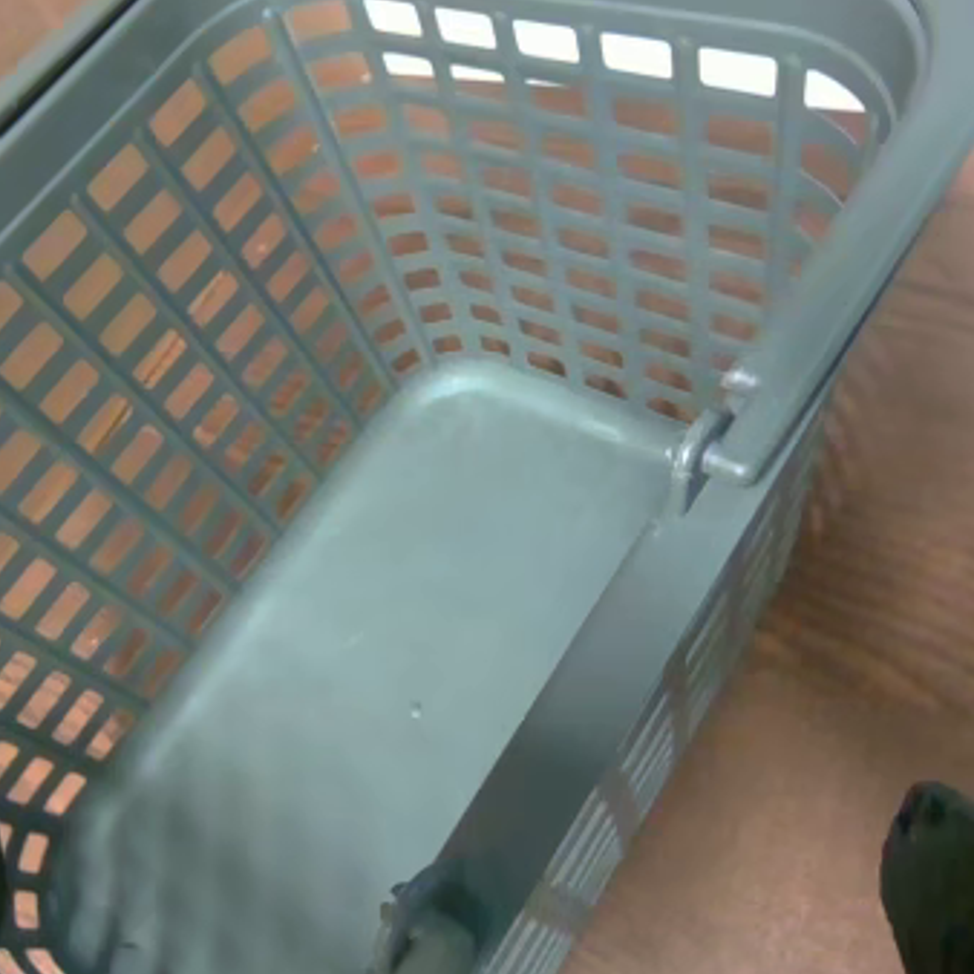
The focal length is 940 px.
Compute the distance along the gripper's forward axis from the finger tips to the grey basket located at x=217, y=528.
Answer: 34.7 cm
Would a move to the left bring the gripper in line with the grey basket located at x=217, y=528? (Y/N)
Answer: Y
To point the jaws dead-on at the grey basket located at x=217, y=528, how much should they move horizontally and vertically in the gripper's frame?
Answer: 11.2 cm left and 14.7 cm down
